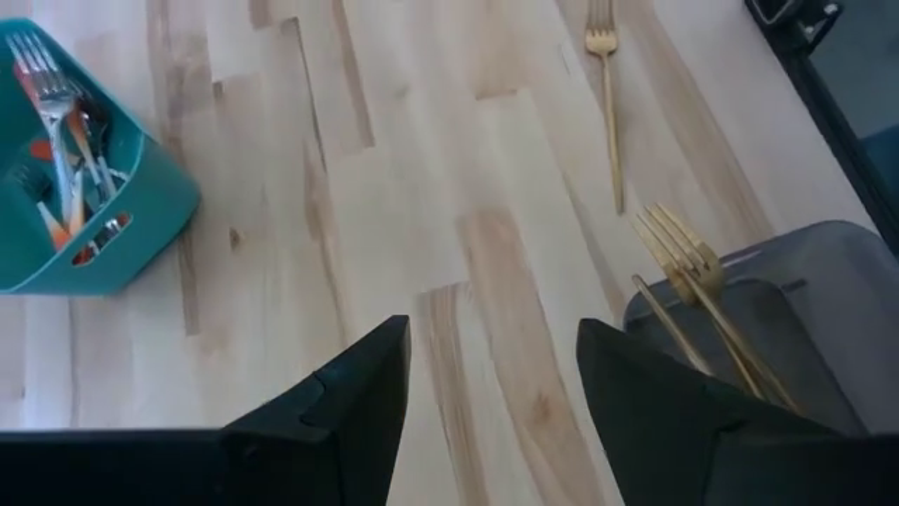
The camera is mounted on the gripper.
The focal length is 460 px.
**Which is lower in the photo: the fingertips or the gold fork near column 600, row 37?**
the fingertips

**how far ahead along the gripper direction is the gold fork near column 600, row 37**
about 12.3 inches

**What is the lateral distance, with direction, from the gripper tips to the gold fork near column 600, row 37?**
4.3 inches to the right

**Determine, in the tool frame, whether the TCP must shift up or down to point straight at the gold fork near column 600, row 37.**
up

